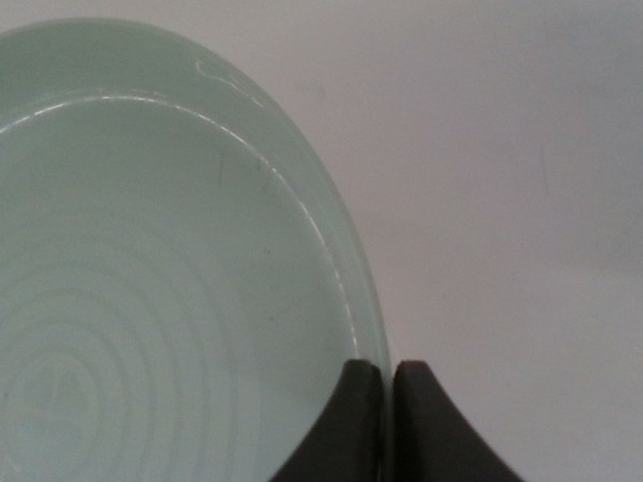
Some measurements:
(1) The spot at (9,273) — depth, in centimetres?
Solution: 17.1 cm
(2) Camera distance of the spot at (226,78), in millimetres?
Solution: 286 mm
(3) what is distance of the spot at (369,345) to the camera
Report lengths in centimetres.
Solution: 22.5 cm
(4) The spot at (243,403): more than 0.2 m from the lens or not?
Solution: no
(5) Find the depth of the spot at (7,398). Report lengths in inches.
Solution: 6.5 in
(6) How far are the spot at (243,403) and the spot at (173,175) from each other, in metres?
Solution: 0.060 m
